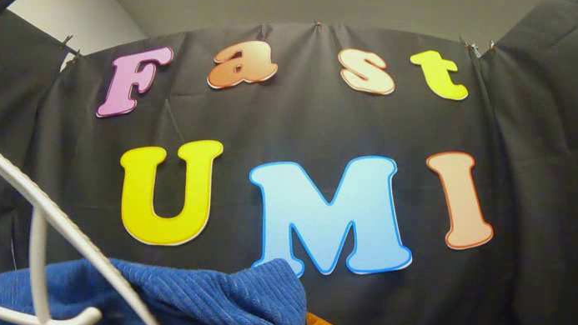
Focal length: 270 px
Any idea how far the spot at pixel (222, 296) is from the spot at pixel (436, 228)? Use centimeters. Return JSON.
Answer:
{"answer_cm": 59.7}
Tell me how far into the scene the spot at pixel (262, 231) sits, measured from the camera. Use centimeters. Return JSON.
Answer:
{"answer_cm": 55.8}
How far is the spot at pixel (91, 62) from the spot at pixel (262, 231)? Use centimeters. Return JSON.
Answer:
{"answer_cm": 113.9}
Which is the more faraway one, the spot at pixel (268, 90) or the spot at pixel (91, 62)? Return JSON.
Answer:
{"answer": "spot at pixel (91, 62)"}
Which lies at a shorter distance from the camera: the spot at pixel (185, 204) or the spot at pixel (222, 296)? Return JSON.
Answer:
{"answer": "spot at pixel (222, 296)"}
